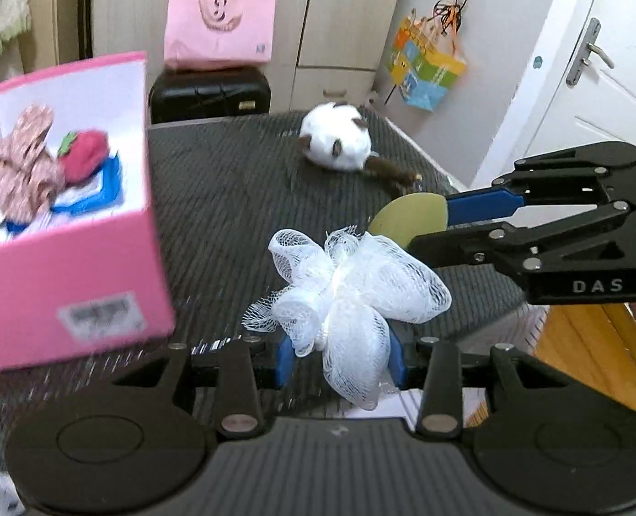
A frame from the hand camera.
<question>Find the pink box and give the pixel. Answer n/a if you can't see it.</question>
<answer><59, 260></answer>
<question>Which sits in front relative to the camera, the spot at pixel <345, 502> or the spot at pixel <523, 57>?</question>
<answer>The spot at pixel <345, 502></answer>
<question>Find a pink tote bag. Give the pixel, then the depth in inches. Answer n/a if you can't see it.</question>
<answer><219, 27>, 30.0 inches</answer>
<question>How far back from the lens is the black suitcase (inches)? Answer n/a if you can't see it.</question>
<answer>32.4 inches</answer>
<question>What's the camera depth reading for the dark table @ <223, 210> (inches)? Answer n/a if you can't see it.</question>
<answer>12.2 inches</answer>
